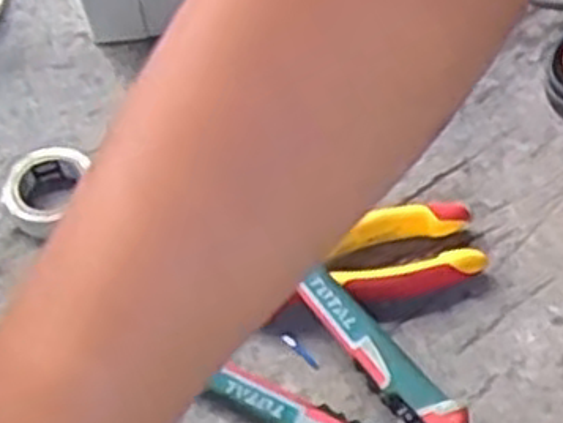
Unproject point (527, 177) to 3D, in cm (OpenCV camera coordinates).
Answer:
(15.2, -2.1, 62.6)

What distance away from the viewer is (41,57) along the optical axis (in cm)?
72.7

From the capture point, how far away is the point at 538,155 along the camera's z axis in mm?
635

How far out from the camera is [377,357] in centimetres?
51.7

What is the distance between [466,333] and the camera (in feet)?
1.85

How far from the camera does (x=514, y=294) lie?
575mm

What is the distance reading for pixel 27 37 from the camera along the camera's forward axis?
0.74m

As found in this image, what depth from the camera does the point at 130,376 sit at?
270 mm

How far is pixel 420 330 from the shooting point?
567 millimetres

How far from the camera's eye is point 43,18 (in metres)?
0.75

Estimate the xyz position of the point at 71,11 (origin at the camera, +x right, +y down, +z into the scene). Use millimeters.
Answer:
(-145, -137, 747)

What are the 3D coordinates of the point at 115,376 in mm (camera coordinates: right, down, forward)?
(-43, 44, 269)
